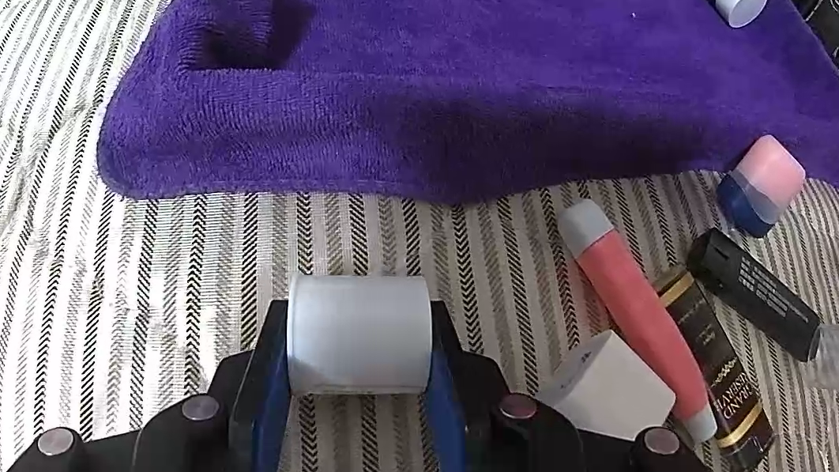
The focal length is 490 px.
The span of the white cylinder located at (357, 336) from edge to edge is 3.1 cm.
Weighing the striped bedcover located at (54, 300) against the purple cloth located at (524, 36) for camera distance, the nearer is the striped bedcover.
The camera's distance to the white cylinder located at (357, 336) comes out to 9.9 cm.
